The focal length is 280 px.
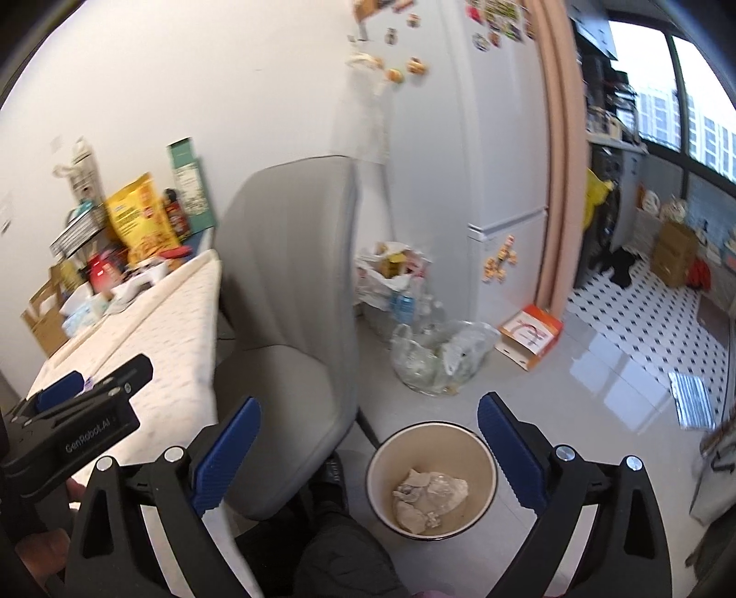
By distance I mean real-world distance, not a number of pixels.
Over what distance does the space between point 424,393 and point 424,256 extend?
0.559 meters

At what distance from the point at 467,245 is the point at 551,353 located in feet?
2.189

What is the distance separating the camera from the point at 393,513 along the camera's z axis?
1.860 ft

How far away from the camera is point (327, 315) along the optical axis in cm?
45.7

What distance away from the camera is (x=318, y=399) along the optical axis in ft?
1.961

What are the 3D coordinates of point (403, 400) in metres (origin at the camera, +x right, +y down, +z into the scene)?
(0.136, 0.328, 1.052)

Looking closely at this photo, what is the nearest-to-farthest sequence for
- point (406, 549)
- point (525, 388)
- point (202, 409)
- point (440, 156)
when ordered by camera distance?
point (202, 409)
point (406, 549)
point (440, 156)
point (525, 388)

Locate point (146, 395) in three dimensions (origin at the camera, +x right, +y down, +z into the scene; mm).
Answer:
(-278, 100, 265)

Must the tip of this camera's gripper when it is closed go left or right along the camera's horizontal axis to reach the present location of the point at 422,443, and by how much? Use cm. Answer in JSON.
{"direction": "right", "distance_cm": 11.6}

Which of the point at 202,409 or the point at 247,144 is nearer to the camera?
the point at 202,409

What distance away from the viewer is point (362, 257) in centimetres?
122.9

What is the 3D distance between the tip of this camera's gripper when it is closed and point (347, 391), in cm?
43.0

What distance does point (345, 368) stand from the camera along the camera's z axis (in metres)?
0.506

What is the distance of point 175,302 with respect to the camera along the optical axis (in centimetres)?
44.5

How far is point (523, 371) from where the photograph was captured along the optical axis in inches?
40.98

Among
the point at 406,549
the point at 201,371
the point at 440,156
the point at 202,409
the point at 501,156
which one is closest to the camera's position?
the point at 202,409

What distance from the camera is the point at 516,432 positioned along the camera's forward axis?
7.8 centimetres

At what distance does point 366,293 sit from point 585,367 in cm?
104.8

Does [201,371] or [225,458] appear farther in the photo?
[201,371]

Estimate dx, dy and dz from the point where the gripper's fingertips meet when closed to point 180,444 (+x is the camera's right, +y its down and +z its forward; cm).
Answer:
(-18.5, 9.0, 8.1)

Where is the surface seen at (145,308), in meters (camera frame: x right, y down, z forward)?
(-0.433, -0.014, 0.426)

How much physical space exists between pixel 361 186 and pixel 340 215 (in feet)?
2.668

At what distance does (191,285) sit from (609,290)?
206.5cm

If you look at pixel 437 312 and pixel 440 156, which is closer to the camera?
pixel 440 156

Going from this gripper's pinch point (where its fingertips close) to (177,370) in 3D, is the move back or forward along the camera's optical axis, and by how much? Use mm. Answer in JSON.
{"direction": "forward", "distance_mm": 167}

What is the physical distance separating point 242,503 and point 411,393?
772mm

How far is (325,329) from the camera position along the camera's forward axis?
482 millimetres
